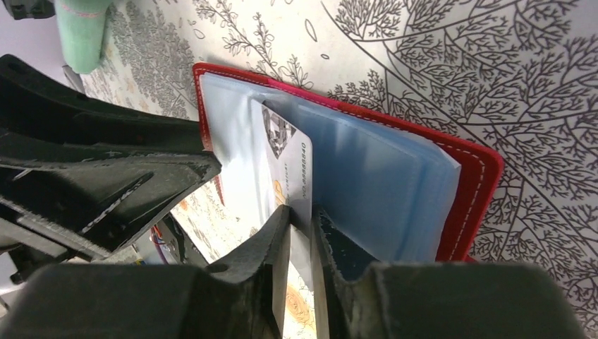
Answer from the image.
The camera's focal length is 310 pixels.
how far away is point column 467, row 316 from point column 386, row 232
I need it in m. 0.087
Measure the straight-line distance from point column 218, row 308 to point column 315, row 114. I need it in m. 0.090
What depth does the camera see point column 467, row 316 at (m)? 0.030
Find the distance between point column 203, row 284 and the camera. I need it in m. 0.039
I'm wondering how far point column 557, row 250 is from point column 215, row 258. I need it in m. 0.298
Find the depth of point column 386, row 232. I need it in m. 0.115
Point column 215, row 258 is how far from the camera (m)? 0.324
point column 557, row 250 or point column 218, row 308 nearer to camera point column 218, row 308
